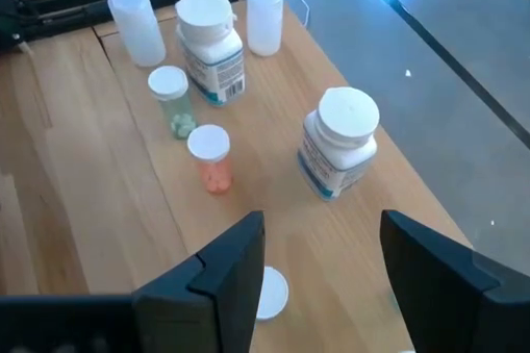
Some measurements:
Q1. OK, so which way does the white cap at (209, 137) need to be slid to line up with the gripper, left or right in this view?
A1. Right

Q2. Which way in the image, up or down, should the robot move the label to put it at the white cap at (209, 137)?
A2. Down

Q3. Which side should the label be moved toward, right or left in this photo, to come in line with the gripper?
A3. Right

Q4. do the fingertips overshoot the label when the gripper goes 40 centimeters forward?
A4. Yes

